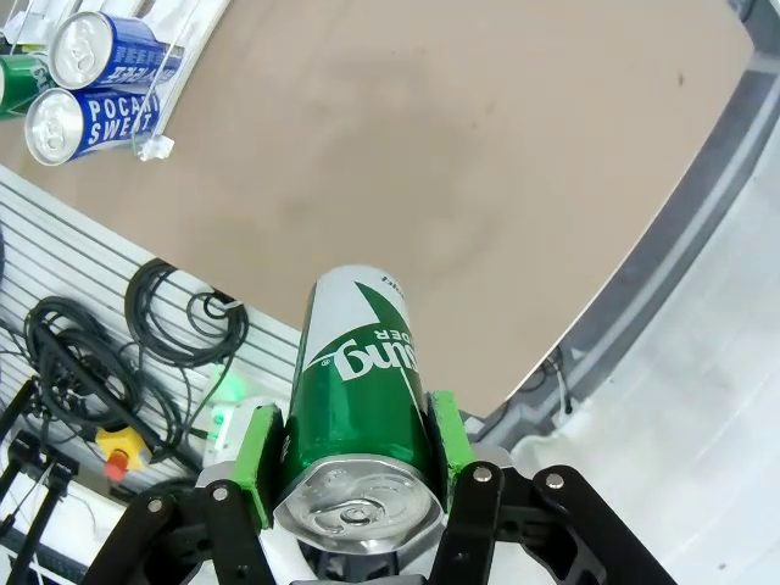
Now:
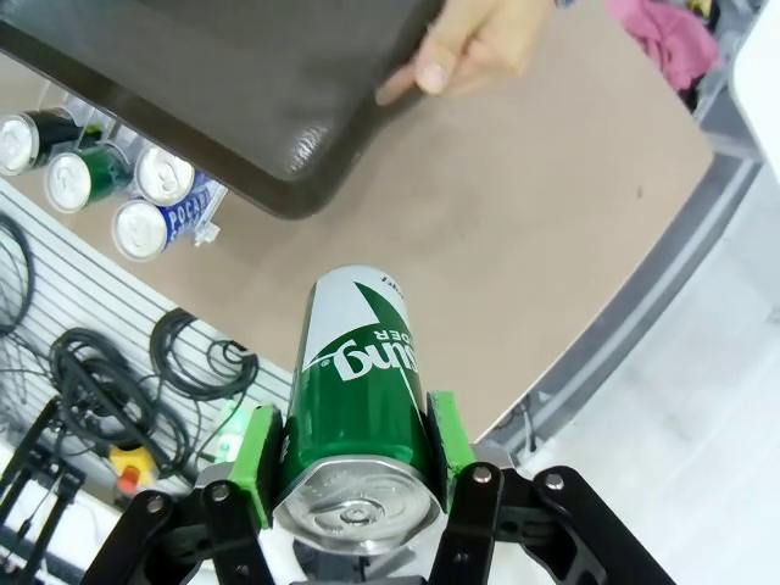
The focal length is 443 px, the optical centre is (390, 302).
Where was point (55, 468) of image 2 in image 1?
[43, 458]
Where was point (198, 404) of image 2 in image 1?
[184, 372]
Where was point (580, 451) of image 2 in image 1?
[619, 411]
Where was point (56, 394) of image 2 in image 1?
[34, 373]
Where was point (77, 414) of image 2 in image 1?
[58, 395]
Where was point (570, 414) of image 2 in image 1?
[607, 372]
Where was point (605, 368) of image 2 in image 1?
[640, 321]
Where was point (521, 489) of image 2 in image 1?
on the gripper
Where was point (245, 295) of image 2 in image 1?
[210, 222]
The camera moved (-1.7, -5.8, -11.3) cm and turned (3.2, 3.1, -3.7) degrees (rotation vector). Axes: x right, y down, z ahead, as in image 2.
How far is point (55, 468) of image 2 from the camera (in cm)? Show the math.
Same point in image 1: (43, 458)
Lens distortion: too large to triangulate
Depth by eye ≈ 68.7 cm
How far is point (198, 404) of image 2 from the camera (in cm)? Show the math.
Same point in image 1: (184, 372)
Lens distortion: too large to triangulate
Depth by eye ≈ 71.1 cm
